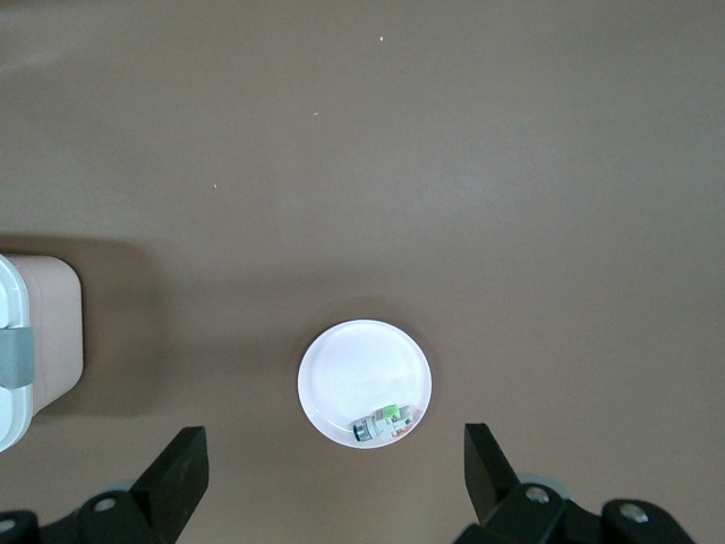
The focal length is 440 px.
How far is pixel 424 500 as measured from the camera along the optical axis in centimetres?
63.6

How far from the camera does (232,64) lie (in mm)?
575

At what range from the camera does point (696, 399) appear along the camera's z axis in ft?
2.006

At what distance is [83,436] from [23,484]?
12.0 cm

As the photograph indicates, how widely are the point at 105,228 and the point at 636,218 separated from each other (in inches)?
28.52

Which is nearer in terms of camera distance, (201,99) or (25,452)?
(201,99)

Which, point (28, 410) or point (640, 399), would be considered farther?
point (640, 399)

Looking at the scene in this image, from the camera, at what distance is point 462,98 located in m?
0.574

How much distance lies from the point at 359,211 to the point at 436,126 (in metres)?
0.151

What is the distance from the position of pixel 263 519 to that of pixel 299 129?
0.563 meters

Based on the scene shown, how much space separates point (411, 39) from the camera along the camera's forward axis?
1.862ft

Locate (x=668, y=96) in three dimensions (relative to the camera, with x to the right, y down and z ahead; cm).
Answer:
(39.8, -23.2, 56.8)

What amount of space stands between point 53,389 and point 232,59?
48.1 cm

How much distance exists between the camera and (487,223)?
0.592 metres

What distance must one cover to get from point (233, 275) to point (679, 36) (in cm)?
66.3

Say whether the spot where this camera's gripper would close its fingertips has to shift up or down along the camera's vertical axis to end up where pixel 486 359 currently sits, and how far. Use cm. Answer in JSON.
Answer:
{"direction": "down", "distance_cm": 6.0}

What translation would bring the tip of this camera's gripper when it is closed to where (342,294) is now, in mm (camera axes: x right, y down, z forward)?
(-20, -32, 442)

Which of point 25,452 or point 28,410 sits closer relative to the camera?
point 28,410

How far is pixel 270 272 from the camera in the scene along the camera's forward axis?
60.5cm

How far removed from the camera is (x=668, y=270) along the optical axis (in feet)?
1.946

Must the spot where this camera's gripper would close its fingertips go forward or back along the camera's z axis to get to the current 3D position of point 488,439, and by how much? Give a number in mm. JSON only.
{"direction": "back", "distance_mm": 29}

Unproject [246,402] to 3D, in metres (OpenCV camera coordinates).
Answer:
(-0.170, 0.185, 0.626)

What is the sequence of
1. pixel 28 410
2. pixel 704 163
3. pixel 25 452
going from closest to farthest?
pixel 28 410 → pixel 704 163 → pixel 25 452

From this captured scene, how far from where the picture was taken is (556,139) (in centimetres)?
57.8

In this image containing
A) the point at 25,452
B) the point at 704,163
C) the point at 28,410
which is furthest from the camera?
the point at 25,452

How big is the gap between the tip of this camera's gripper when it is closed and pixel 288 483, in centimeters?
54.4

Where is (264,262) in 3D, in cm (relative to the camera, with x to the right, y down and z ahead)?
(-13.8, -1.6, 60.3)
